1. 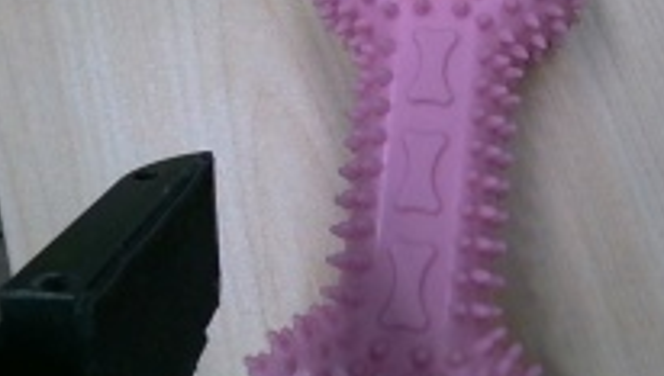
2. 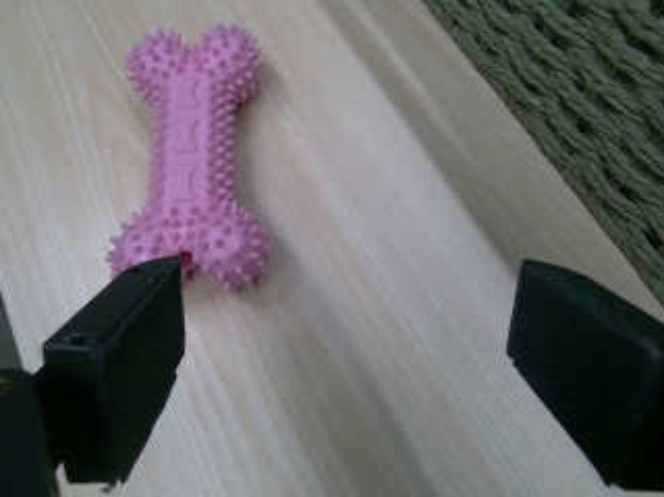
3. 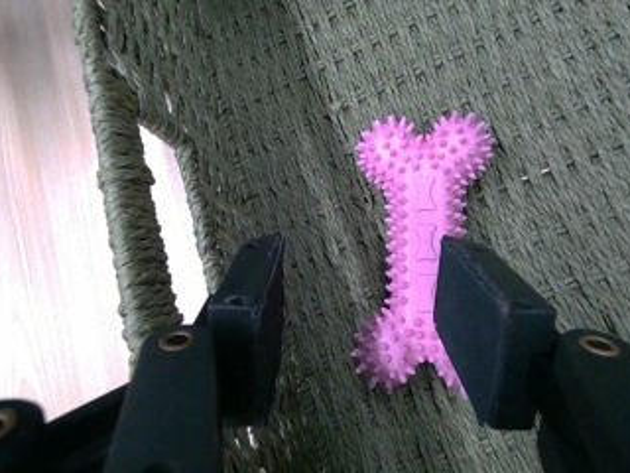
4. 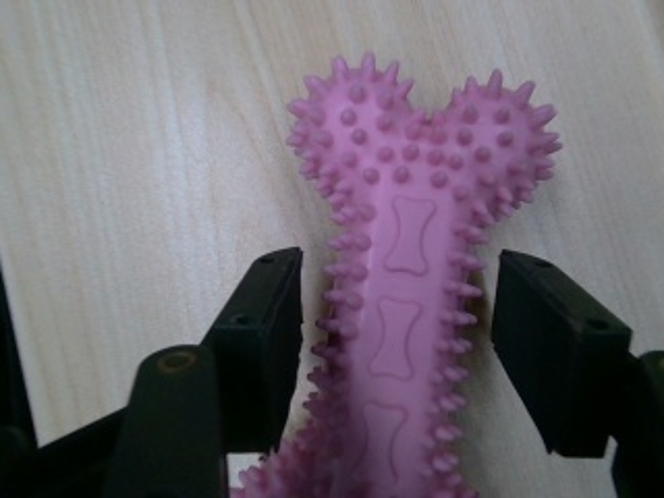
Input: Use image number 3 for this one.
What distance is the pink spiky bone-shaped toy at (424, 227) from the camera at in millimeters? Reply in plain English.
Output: Looks like 171 mm.
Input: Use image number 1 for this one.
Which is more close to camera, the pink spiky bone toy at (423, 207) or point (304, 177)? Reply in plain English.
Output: The pink spiky bone toy at (423, 207), I think.
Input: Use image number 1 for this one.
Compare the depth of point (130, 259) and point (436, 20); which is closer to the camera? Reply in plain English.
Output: Point (130, 259) is the nearer one.
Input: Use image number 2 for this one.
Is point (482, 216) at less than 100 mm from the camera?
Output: no
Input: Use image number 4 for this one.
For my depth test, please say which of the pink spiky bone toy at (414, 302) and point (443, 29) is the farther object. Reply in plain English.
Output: Point (443, 29), it's more distant.
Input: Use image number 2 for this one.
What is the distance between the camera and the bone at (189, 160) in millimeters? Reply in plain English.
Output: The bone at (189, 160) sits about 167 mm away.
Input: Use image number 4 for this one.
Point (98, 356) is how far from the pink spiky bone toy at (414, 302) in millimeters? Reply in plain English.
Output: It comes to 89 mm.
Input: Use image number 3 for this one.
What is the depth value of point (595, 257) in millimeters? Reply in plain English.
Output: Close to 179 mm.
